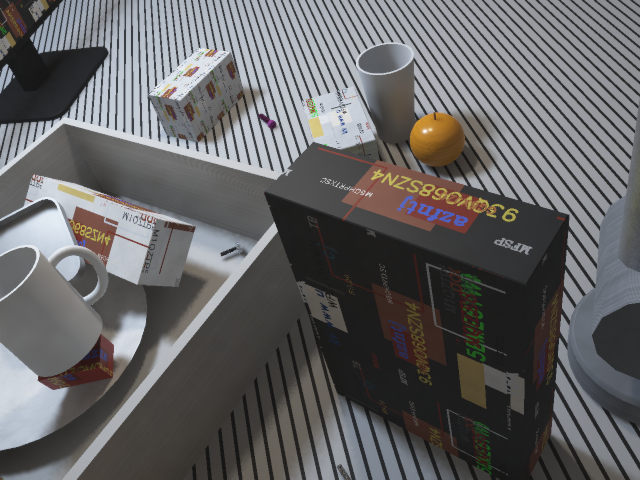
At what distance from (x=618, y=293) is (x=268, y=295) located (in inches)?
12.32

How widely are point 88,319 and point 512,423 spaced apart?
0.40 meters

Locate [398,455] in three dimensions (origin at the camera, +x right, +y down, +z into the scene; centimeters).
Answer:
(6.8, 18.8, 57.2)

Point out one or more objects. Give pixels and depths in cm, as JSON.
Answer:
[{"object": "box", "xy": [430, 301], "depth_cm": 41.2}]

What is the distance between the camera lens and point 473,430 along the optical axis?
50.4cm

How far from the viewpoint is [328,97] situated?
2.753 feet

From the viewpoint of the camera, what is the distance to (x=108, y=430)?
1.669ft

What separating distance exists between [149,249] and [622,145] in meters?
0.56

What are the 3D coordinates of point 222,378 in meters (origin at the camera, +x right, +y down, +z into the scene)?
(-0.091, 0.129, 0.610)

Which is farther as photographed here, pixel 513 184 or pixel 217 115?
pixel 217 115

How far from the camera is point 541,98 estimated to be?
0.87m

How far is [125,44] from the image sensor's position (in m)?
1.24

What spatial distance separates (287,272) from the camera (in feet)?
2.16

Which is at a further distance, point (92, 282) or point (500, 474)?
point (92, 282)

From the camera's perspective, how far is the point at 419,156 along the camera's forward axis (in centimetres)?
79.8

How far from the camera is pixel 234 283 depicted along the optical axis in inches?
23.17

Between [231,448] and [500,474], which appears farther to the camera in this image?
[231,448]

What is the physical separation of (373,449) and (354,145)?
34.6 cm
